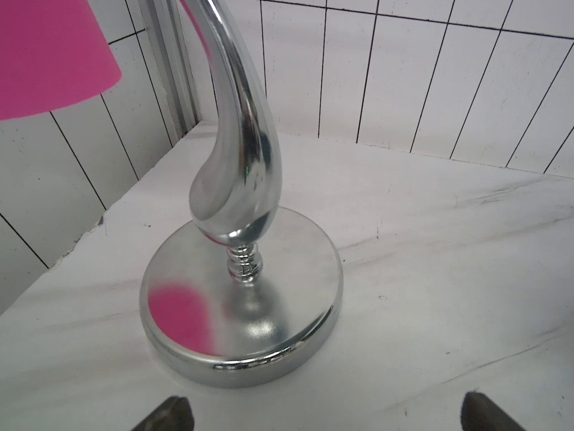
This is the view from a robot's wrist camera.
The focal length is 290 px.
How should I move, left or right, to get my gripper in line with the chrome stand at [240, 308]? left
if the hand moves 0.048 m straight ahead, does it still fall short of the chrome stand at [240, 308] Yes.
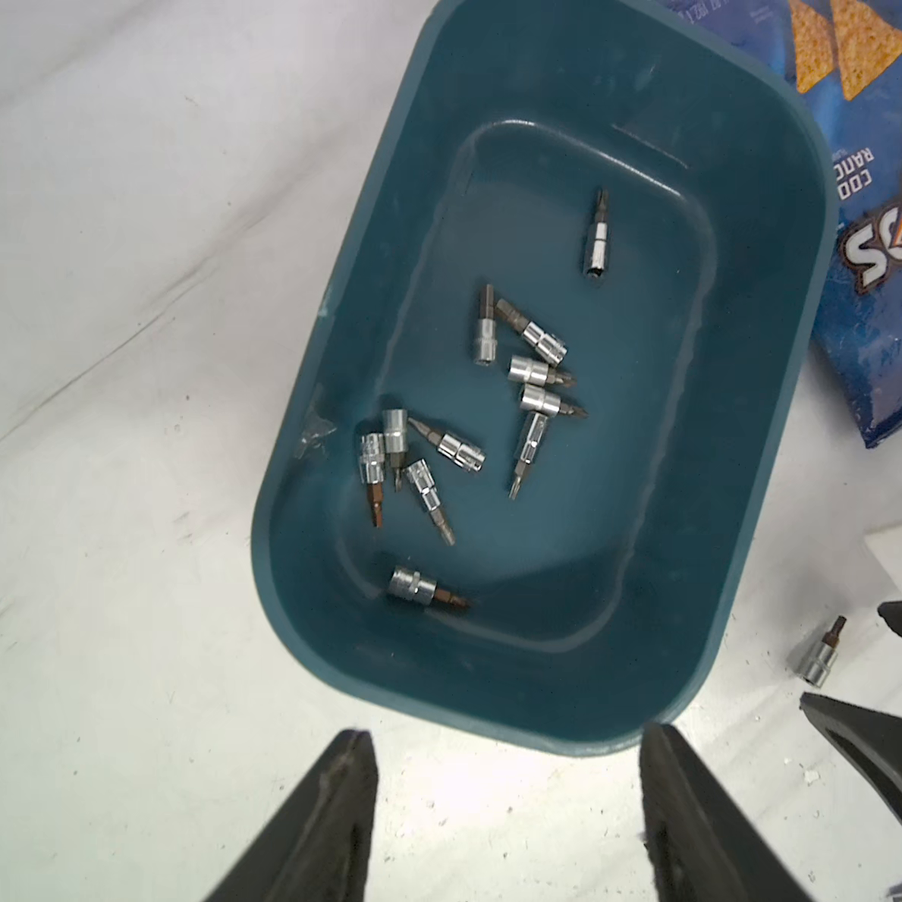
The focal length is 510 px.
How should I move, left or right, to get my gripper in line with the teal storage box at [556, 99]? right
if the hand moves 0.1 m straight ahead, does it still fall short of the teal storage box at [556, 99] Yes.
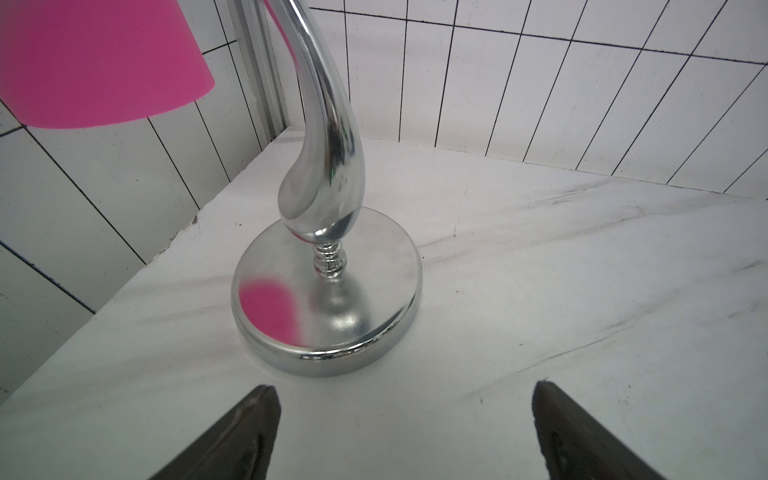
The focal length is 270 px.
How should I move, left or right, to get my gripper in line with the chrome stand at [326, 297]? left
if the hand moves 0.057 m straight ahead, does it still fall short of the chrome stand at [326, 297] Yes.
